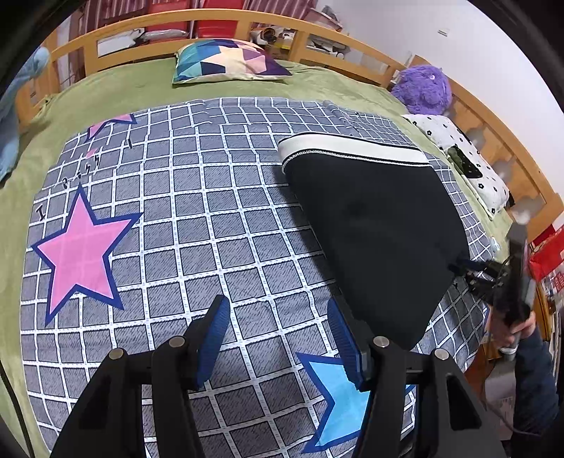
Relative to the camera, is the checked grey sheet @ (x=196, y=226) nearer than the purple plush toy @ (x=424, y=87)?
yes
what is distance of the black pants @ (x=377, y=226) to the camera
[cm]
around 24.1 cm
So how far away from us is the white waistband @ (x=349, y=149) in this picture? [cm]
around 27.0 cm
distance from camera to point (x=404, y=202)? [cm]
around 26.7 cm
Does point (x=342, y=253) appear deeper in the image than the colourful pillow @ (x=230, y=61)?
no
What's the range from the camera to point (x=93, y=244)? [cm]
around 19.0 cm
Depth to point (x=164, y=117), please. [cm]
around 33.2 cm
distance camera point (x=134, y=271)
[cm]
around 19.4 cm
